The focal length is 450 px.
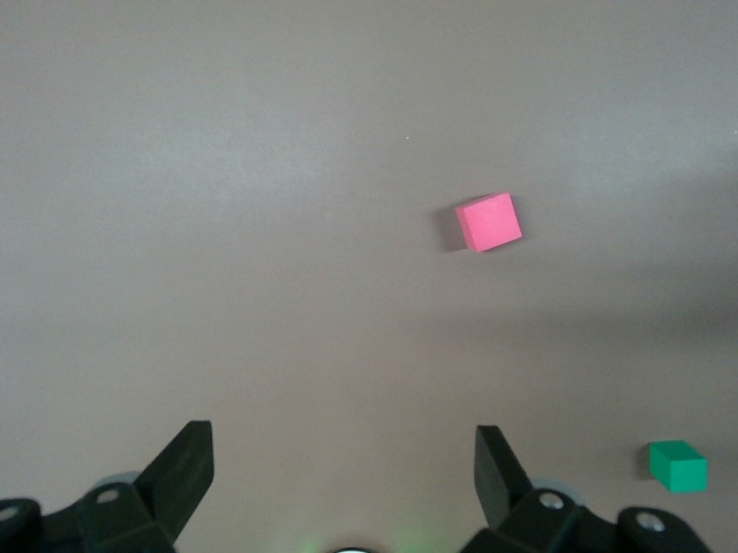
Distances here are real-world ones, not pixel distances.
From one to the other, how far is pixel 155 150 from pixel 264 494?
0.537 meters

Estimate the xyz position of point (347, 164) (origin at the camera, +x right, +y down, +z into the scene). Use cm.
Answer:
(-3.4, -15.9, 60.7)

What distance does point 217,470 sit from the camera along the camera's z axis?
0.690 metres

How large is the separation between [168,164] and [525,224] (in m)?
0.498

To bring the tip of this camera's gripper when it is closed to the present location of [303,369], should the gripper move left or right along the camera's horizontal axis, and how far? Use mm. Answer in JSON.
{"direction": "left", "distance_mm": 91}

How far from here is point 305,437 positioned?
67.7cm

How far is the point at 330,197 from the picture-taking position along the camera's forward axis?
61.5 cm

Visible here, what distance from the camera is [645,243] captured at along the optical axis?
61.6 centimetres

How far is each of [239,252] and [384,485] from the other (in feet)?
1.363

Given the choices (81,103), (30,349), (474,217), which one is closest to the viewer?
(474,217)

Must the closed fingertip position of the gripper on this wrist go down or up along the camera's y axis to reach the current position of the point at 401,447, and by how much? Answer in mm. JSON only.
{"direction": "down", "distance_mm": 190}

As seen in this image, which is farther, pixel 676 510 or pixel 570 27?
pixel 676 510

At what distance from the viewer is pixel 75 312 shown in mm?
651

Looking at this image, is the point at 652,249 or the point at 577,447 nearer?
the point at 652,249

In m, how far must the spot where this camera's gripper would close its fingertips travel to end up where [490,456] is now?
0.058

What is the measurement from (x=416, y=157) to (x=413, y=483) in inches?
19.14

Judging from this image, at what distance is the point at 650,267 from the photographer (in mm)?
622

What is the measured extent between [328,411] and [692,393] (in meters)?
0.539

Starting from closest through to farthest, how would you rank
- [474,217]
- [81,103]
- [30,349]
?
[474,217]
[81,103]
[30,349]

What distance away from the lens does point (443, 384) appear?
25.88 inches

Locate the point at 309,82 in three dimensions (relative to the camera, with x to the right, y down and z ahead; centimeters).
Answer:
(-8.4, -26.4, 59.0)

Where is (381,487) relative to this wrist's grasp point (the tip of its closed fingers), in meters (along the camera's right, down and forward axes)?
(0.023, 0.257, 0.524)

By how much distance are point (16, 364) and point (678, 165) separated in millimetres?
992

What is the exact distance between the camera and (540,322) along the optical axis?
0.638 meters

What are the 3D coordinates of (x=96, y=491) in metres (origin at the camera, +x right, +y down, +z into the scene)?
(-0.067, 0.051, 0.107)

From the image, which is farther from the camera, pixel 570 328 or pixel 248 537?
pixel 248 537

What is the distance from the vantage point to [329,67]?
58.7 centimetres
